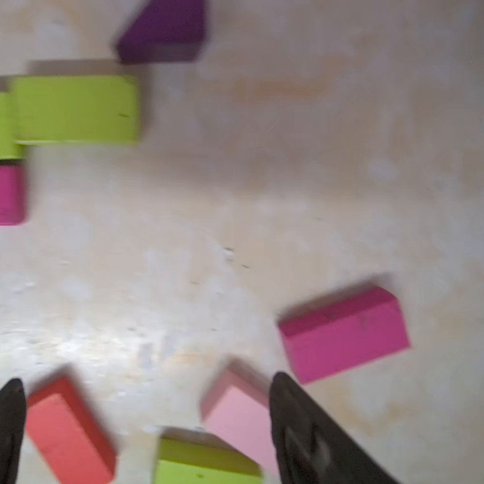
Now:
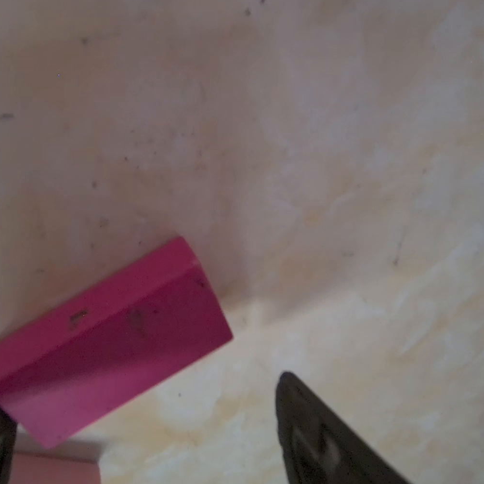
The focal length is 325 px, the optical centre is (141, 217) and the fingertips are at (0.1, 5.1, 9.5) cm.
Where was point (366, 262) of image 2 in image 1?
out of view
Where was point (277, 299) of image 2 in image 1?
[434, 339]
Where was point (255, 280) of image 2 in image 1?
[421, 322]
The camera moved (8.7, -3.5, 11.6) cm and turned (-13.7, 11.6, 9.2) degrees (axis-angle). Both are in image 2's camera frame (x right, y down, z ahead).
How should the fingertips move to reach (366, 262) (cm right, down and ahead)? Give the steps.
In image 1: out of view, so can't triangulate
Estimated depth ≈ 11.7 cm
Right of the camera = (x - centre x) × depth / focal length = (366 - 141) × 11.7 / 325 = 8.1 cm
Down from the camera = (y - centre y) × depth / focal length = (262 - 217) × 11.7 / 325 = 1.6 cm
From the fingertips = (right, down, depth) - fingertips = (8.1, 1.6, 11.7) - (0.1, 5.1, 9.5) = (8.0, -3.5, 2.2) cm
Between the fingers? no
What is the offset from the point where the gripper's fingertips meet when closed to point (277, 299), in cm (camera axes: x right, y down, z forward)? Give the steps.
In image 1: (434, 339)
Lens distortion: small, but non-square pixels can throw off triangulation
Estimated depth ≈ 11.3 cm
Right of the camera ≈ 4.7 cm
Down from the camera ≈ 2.6 cm
From the fingertips = (right, down, depth) - fingertips = (4.7, 2.6, 11.3) - (0.1, 5.1, 9.5) = (4.6, -2.5, 1.8) cm
Between the fingers? no
